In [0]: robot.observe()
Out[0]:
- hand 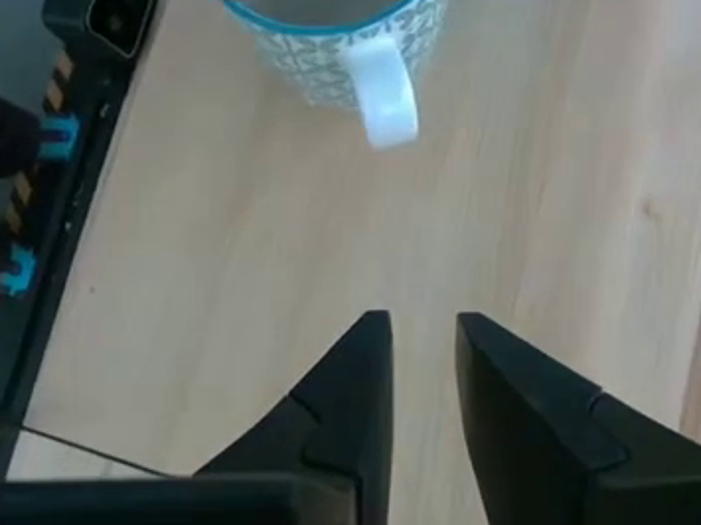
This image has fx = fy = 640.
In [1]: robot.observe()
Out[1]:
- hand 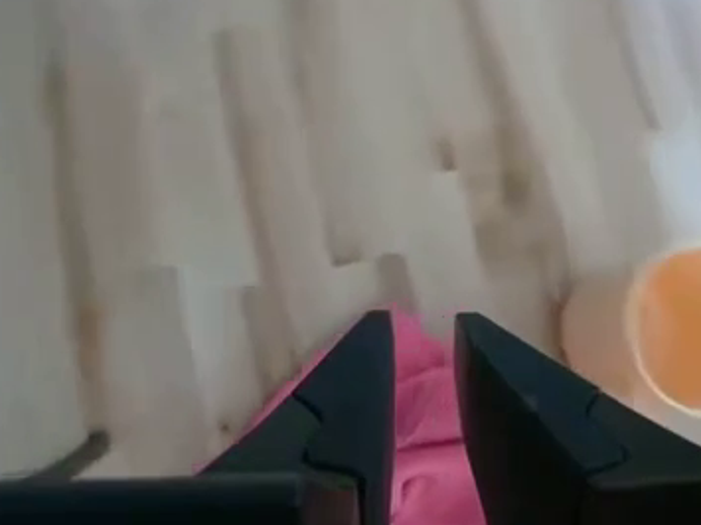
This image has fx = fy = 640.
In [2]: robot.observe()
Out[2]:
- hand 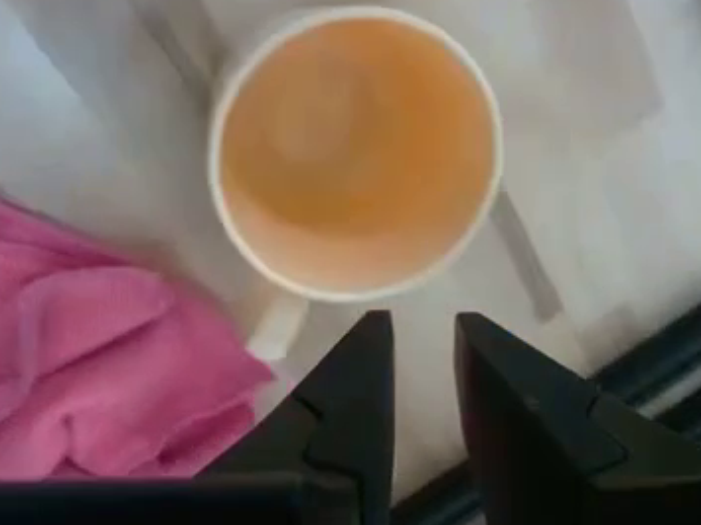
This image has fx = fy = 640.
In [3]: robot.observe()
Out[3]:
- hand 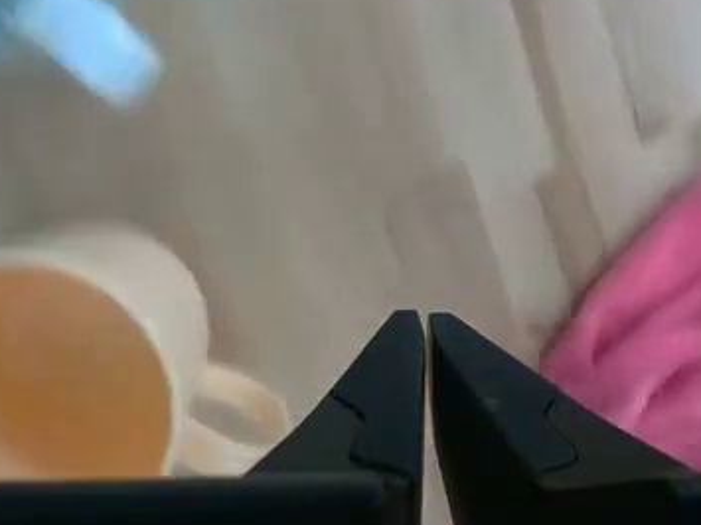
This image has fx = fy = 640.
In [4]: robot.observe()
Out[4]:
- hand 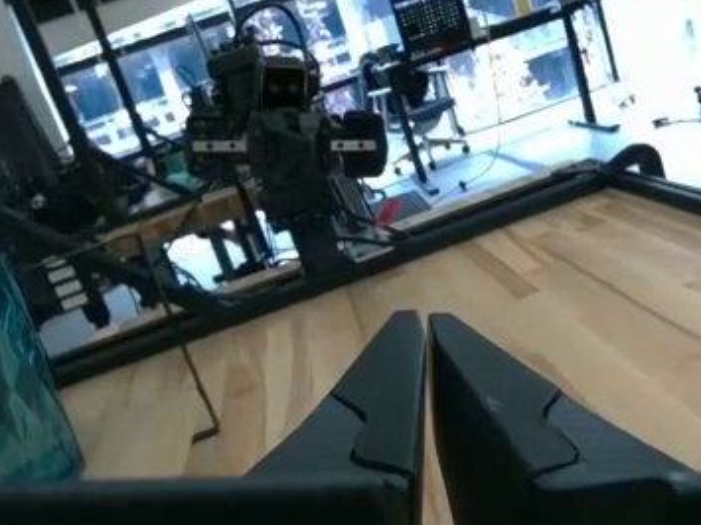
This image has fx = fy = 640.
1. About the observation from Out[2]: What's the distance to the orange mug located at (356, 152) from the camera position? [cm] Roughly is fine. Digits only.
27
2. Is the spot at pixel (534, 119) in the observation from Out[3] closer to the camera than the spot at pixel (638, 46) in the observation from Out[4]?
Yes
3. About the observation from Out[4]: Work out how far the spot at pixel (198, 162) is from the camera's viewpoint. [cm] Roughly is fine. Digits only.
57
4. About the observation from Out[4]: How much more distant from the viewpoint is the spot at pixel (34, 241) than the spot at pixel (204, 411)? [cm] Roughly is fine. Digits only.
14
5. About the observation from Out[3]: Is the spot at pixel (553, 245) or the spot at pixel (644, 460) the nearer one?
spot at pixel (644, 460)
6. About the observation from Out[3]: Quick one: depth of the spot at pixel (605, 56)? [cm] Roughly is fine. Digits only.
31
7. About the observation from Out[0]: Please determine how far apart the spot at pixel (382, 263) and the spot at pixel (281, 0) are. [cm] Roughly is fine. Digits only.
12
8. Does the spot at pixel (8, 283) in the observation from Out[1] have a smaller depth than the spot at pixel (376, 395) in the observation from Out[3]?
No
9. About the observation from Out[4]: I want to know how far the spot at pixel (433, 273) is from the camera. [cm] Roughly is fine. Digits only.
72
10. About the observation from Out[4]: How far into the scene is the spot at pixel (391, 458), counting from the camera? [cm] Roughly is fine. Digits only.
6
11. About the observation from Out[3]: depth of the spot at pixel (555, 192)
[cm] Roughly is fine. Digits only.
32
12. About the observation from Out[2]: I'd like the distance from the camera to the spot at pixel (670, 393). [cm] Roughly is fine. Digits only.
37
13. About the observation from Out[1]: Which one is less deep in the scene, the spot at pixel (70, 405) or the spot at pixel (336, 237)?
spot at pixel (70, 405)
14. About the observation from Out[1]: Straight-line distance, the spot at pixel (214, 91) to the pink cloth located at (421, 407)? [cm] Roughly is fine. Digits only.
22
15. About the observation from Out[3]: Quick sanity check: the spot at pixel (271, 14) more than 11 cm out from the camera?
Yes
